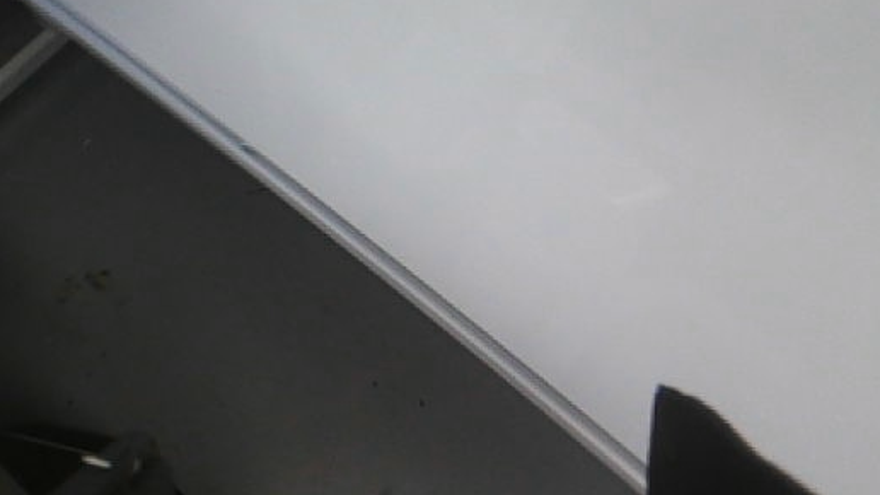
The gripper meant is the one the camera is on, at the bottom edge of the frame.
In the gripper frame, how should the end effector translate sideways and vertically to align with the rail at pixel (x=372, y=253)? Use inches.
Left by 0.9 in, then down by 3.7 in
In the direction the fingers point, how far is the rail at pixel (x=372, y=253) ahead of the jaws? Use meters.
~0.352 m
